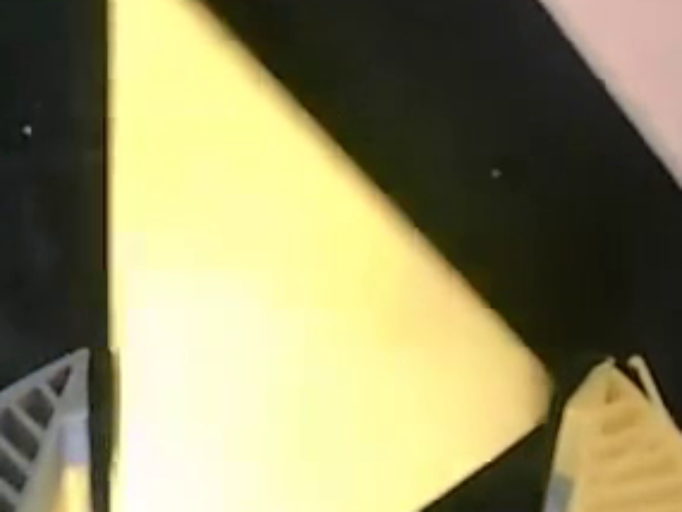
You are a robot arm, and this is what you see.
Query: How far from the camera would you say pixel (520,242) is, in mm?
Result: 121
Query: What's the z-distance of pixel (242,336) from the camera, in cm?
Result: 11.1
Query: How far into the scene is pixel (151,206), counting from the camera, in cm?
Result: 10.4
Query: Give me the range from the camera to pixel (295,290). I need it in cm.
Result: 11.0
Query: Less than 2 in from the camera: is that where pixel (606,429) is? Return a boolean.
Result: false
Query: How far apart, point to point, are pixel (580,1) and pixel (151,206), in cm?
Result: 4.4
